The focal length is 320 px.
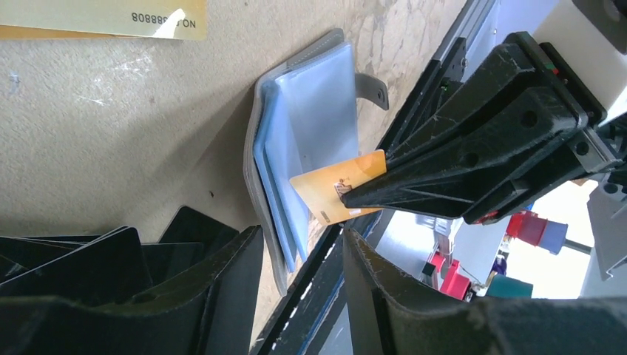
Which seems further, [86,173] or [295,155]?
[295,155]

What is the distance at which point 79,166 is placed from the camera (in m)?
0.12

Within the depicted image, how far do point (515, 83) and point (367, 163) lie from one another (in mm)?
82

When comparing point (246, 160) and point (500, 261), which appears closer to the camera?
point (246, 160)

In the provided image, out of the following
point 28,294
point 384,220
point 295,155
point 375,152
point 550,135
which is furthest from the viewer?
point 384,220

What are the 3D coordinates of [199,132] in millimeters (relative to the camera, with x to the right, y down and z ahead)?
(-60, -24, 160)

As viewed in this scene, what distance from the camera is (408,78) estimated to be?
35.8cm

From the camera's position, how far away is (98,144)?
0.408 feet

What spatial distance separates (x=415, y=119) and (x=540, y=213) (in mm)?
2853

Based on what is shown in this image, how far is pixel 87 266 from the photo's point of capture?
12.3 cm

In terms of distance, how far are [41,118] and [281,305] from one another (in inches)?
9.23

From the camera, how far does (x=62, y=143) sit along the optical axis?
0.12 metres

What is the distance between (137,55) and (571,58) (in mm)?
192

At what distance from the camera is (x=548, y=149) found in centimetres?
14.9

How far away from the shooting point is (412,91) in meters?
0.40

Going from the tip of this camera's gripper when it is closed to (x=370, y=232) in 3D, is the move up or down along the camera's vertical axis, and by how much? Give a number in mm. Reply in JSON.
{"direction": "down", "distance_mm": 40}

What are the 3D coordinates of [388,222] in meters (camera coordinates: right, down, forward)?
(0.096, 0.057, 0.435)

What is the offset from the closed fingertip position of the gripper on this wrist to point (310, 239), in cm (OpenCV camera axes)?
(0.1, 3.0, 14.3)

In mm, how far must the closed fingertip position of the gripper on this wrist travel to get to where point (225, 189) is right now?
64

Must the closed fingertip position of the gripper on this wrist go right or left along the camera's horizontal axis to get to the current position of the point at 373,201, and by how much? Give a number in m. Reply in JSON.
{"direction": "right", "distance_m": 0.044}

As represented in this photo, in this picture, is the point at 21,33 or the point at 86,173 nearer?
the point at 21,33

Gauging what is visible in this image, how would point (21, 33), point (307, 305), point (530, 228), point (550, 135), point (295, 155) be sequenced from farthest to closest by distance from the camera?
1. point (530, 228)
2. point (307, 305)
3. point (295, 155)
4. point (550, 135)
5. point (21, 33)

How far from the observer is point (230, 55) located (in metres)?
0.16

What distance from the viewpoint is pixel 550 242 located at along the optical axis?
2328 millimetres

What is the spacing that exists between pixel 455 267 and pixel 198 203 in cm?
100.6

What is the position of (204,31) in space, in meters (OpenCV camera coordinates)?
(-0.047, -0.062, 0.131)

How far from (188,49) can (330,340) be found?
37.3cm
